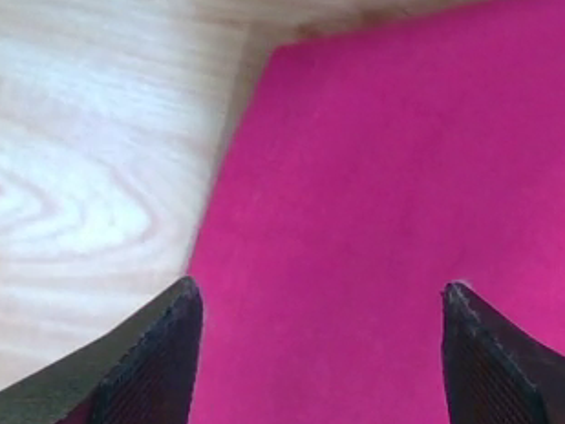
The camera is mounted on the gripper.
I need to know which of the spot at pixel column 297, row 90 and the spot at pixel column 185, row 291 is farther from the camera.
spot at pixel column 297, row 90
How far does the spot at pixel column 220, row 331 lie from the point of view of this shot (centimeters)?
24.8
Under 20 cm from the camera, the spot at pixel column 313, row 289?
No
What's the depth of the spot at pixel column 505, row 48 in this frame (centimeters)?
22.1
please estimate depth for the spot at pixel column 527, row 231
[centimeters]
24.2
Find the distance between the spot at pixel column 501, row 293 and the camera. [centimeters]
25.0
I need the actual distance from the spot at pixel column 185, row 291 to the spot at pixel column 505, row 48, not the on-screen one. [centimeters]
13.9
